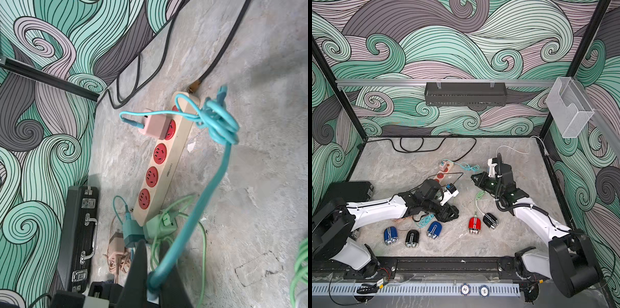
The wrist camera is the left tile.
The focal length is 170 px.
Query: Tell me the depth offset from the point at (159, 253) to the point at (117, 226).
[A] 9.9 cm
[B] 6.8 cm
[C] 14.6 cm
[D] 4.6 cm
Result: C
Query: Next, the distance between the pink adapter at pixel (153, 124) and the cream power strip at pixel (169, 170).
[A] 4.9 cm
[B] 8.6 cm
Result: B
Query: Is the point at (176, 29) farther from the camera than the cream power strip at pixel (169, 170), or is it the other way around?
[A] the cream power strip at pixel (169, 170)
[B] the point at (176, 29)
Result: B
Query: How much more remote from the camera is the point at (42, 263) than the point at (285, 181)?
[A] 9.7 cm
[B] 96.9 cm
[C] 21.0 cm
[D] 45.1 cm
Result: D
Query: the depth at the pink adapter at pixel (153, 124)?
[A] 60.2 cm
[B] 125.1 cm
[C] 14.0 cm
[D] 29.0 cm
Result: D
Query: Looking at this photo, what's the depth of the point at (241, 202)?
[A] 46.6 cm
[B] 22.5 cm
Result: B
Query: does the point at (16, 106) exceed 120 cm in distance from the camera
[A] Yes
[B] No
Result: B
